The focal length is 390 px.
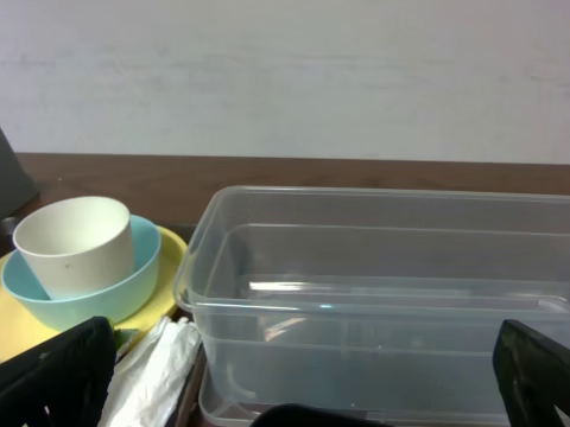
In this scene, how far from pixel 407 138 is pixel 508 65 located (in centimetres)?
16.4

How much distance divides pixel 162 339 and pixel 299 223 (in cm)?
13.7

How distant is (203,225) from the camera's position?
10.45 inches

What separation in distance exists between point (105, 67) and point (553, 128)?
2.195 feet

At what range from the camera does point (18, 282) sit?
11.79 inches

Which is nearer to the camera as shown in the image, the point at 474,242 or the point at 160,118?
the point at 474,242

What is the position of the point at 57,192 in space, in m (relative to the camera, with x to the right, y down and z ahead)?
(-0.304, -0.028, 0.524)

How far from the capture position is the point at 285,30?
20.37 inches

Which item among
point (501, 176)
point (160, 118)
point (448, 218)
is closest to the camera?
point (448, 218)

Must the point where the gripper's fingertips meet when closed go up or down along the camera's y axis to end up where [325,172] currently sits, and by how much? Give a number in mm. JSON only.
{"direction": "up", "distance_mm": 95}

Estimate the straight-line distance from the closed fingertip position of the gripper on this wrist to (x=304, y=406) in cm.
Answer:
18.0

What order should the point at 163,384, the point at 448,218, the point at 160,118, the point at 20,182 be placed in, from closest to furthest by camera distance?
the point at 163,384
the point at 448,218
the point at 20,182
the point at 160,118

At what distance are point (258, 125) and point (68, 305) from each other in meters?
0.390

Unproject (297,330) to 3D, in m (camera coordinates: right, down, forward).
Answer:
(0.007, 0.065, 0.214)

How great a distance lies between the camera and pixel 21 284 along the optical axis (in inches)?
11.86

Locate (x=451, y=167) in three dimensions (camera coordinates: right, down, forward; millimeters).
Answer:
(256, -70, 580)

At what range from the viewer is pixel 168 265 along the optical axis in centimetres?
37.0

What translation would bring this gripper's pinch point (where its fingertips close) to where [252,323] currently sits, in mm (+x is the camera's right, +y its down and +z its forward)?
(-21, 26, 117)

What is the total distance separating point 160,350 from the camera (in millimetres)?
265

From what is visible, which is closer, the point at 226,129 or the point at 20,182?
the point at 20,182

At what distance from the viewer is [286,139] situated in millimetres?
601

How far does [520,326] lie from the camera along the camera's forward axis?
0.279 ft

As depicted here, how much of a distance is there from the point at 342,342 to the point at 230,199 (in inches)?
5.55

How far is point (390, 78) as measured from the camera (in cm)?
53.9

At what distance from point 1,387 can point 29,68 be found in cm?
65.5

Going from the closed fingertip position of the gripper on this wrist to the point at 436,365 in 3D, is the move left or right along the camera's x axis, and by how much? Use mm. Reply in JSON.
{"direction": "right", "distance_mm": 86}

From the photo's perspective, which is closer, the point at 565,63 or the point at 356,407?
the point at 356,407
